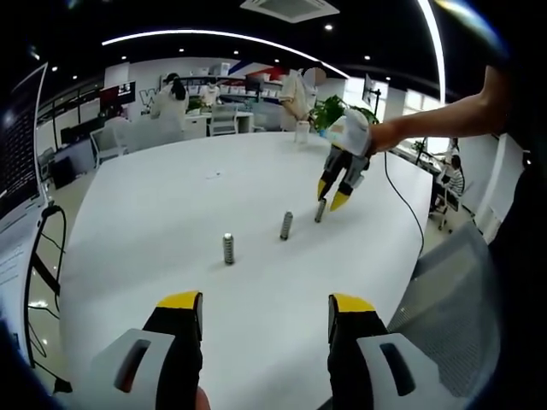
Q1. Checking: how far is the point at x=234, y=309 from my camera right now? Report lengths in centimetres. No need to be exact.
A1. 22 cm from the camera.

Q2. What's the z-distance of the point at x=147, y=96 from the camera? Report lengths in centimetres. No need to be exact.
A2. The point at x=147, y=96 sits about 340 cm away.

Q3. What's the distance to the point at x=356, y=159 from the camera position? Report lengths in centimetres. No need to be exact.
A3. About 31 cm.

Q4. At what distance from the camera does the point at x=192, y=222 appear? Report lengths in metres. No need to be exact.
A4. Depth: 0.36 m.

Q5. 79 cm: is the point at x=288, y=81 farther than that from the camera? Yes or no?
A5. Yes

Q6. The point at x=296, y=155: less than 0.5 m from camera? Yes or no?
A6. No

